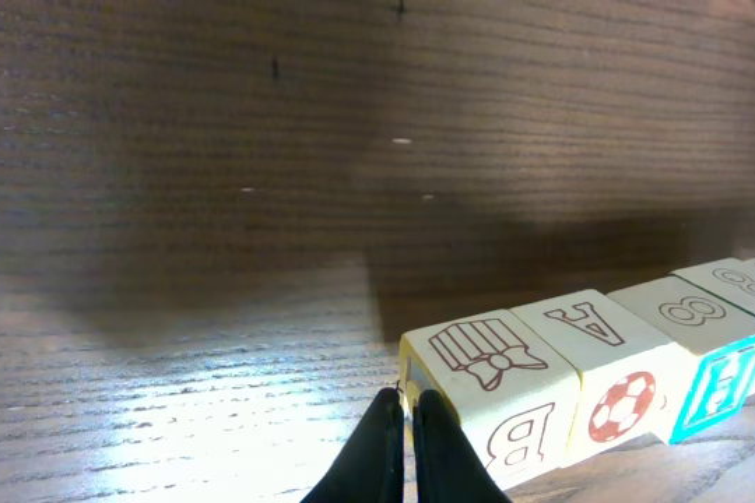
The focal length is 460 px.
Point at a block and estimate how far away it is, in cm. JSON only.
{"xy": [719, 333], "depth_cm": 12.2}
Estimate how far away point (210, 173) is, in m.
0.115
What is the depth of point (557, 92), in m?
0.148
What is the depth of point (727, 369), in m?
0.121
